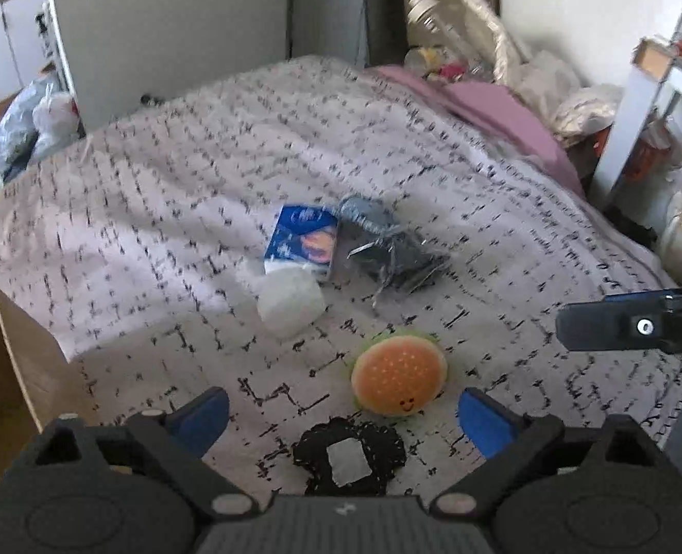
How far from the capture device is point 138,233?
324 mm

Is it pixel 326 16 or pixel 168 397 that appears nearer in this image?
pixel 168 397

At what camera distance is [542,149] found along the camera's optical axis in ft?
1.578

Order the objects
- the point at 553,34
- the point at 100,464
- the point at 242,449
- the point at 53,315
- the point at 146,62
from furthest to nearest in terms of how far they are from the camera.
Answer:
1. the point at 146,62
2. the point at 553,34
3. the point at 53,315
4. the point at 242,449
5. the point at 100,464

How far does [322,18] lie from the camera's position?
1.238m

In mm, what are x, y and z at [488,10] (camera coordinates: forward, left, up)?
(501, -246, 458)

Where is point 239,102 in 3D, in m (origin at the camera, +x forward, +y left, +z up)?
(0.478, 0.139, 0.241)

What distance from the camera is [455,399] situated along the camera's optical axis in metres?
0.245

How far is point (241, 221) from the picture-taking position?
0.349 metres

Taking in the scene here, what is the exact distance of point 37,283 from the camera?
28.7 cm

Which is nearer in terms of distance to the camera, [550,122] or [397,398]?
[397,398]

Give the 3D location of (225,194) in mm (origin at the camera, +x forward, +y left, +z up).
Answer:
(369, 116, 84)

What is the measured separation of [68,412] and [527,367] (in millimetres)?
301

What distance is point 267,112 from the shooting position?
46.3 cm

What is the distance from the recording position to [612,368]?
0.858ft

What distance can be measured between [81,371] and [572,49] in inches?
40.14

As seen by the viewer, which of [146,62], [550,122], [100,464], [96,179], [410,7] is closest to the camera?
[100,464]

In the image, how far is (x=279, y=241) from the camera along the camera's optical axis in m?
0.301

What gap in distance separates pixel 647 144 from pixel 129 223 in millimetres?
715

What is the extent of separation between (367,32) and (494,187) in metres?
0.444

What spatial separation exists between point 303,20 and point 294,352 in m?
1.544

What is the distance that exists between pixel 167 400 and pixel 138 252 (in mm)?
152

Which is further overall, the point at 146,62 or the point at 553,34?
the point at 146,62
